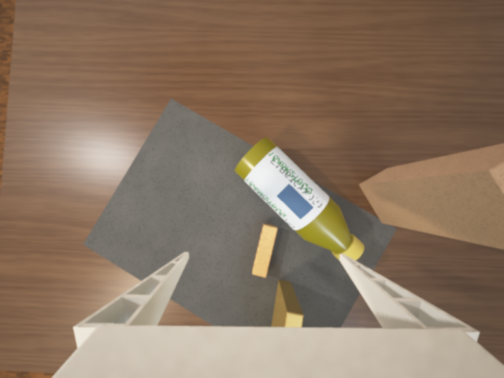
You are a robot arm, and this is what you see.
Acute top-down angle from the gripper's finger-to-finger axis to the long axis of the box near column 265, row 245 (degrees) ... 77
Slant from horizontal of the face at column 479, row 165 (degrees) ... 90
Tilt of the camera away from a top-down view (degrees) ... 2
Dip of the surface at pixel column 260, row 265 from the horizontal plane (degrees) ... 0
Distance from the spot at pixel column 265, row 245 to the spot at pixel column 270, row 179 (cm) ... 7.9
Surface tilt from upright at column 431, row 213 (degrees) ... 0
